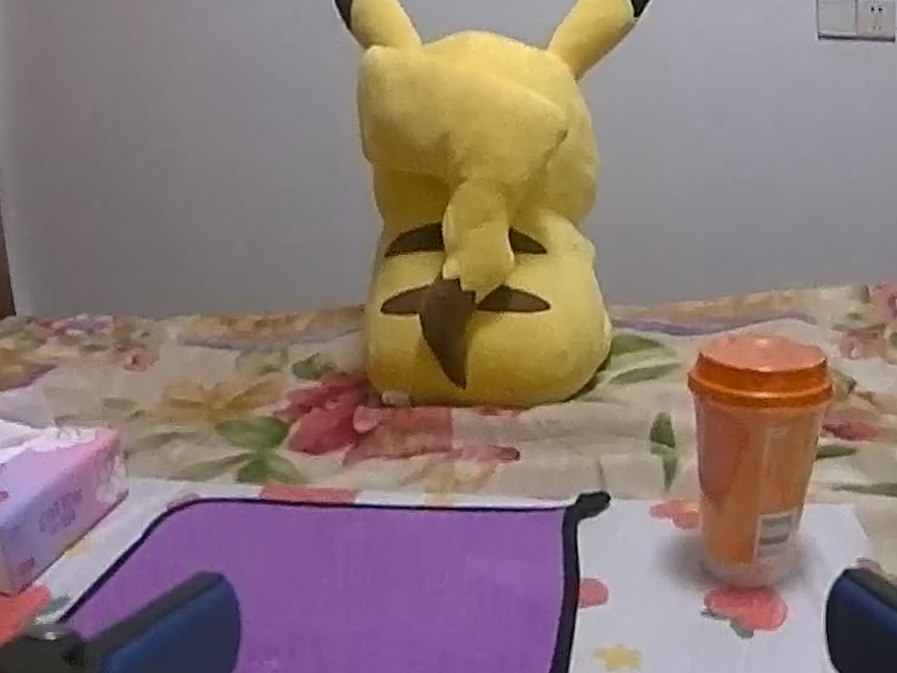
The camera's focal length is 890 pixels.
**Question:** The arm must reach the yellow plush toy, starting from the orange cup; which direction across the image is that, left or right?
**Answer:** left

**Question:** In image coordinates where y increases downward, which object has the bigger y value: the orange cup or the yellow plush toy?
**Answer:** the orange cup

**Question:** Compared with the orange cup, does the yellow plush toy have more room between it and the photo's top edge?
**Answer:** no

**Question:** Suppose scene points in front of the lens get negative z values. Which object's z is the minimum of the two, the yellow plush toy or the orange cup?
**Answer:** the yellow plush toy

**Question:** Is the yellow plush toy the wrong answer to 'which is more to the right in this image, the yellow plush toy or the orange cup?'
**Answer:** yes

